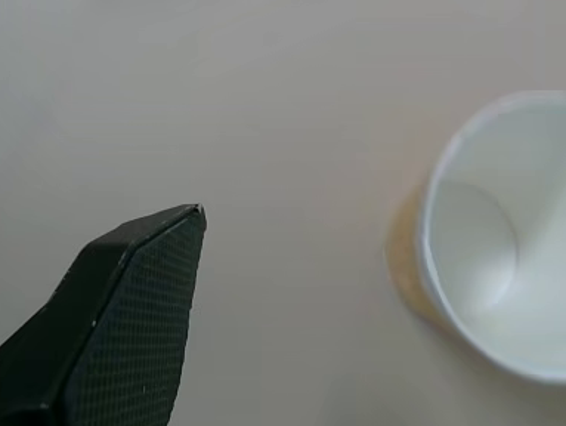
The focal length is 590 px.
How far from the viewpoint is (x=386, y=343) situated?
217 mm

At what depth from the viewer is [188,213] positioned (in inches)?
3.92

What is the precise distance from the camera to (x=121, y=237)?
8.3 centimetres

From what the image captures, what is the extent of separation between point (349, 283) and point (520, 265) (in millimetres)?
66

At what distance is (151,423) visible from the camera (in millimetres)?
80

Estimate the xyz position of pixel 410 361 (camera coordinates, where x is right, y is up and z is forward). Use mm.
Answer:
(47, -54, 216)

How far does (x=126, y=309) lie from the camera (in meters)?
0.073

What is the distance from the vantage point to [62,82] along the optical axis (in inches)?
8.67

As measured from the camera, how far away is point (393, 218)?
22.4cm

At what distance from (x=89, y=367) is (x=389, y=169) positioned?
17.6cm

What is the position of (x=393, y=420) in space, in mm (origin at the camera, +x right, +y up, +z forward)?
(40, -73, 211)

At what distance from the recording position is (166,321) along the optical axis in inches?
3.40

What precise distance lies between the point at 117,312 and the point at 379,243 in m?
0.162

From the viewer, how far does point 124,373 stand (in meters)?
0.072

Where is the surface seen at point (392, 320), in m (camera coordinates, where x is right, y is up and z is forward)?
(0.041, -0.040, 0.219)
